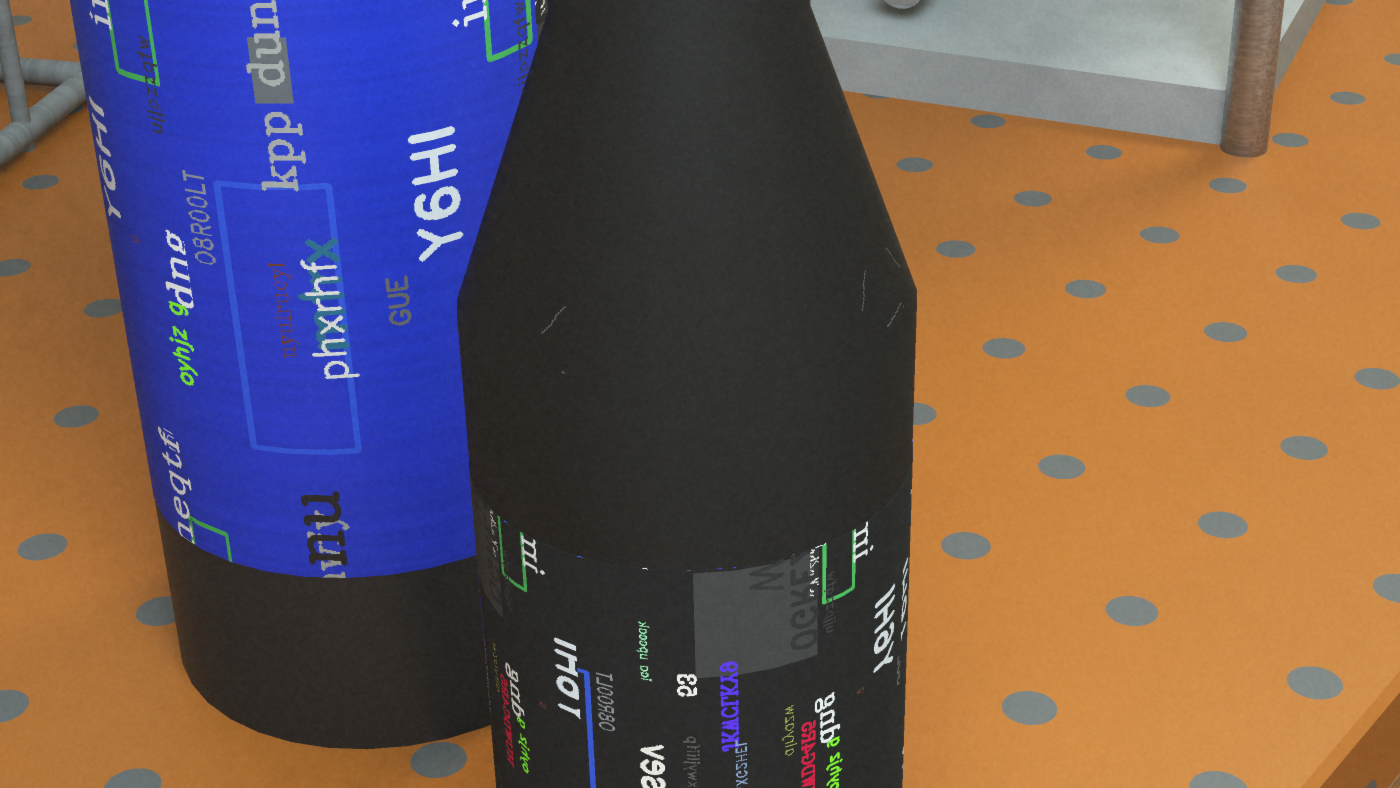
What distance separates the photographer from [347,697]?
0.422 m

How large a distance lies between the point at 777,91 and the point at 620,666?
0.077m

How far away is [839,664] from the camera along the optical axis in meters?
0.291

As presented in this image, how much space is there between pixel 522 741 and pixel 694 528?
1.96 inches

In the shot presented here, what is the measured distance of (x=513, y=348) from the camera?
0.890 feet

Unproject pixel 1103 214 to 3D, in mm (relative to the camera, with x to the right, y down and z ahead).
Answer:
(114, -51, 629)

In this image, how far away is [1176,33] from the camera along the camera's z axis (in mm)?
702

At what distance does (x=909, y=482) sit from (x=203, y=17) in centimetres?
14.3

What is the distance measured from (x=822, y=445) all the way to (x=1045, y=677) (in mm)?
186

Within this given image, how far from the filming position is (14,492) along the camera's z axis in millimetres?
512

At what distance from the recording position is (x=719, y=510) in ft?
0.890

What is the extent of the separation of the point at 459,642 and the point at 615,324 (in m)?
0.171

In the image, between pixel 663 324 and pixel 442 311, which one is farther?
pixel 442 311

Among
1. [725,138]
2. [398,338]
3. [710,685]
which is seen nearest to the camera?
[725,138]

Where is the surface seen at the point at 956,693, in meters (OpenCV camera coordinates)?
(0.051, 0.059, 0.439)

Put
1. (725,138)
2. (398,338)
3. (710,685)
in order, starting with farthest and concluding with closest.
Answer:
(398,338), (710,685), (725,138)

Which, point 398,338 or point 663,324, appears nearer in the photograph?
point 663,324

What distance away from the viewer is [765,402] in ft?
0.870

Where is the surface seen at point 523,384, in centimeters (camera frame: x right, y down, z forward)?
(-2.2, -0.1, 27.1)

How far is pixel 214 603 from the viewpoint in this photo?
1.386ft

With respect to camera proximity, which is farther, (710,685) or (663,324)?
(710,685)

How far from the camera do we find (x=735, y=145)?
0.259 metres

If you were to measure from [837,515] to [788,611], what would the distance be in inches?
0.55
